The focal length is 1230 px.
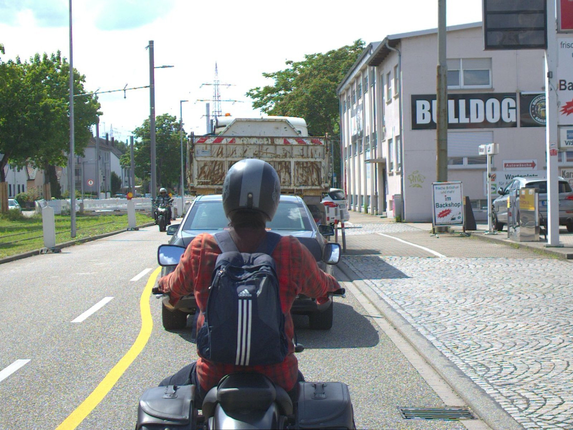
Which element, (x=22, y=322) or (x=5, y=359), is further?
(x=22, y=322)

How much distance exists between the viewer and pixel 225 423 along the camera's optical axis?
4585 millimetres

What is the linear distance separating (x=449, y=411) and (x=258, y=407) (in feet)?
14.9

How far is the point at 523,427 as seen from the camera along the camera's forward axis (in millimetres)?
7934

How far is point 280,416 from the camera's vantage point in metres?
4.67

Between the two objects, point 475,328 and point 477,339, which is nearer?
point 477,339

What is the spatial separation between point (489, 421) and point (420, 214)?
136 ft

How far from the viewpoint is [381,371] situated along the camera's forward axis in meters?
10.6

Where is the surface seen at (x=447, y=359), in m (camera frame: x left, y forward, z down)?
(-1.45, 11.06, 1.29)

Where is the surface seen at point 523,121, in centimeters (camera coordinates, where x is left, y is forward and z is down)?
(-957, 4952, -375)

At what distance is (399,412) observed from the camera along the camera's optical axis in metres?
8.63

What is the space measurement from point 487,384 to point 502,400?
609mm

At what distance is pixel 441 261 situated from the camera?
23.6 m

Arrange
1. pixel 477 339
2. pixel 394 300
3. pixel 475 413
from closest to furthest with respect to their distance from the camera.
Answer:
pixel 475 413 < pixel 477 339 < pixel 394 300

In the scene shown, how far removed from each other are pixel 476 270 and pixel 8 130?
56056mm

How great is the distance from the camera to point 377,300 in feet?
56.0

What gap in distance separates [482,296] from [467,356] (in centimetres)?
561

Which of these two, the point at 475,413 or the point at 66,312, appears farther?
the point at 66,312

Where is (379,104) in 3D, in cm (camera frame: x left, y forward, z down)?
(-504, 6670, -598)

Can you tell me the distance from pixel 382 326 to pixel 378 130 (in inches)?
2104

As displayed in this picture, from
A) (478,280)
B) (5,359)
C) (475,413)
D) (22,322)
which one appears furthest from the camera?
(478,280)

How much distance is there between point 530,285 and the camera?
17777 mm

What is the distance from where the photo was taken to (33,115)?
76.0 metres
